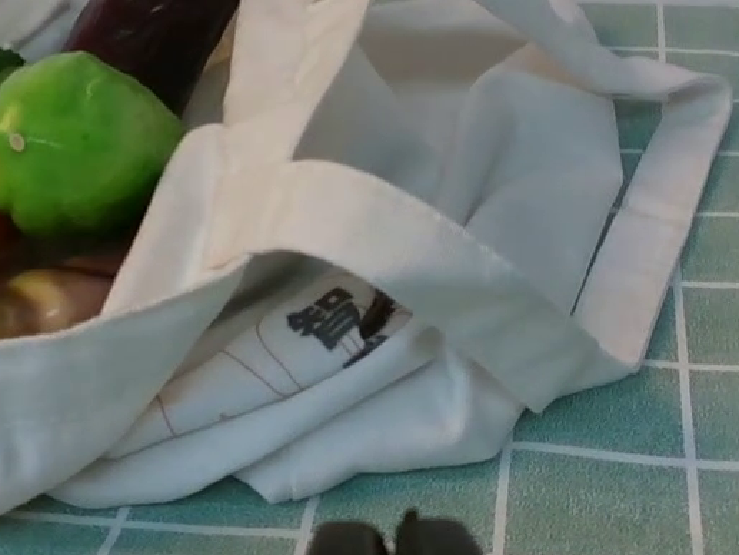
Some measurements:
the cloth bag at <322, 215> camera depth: 28.8 cm
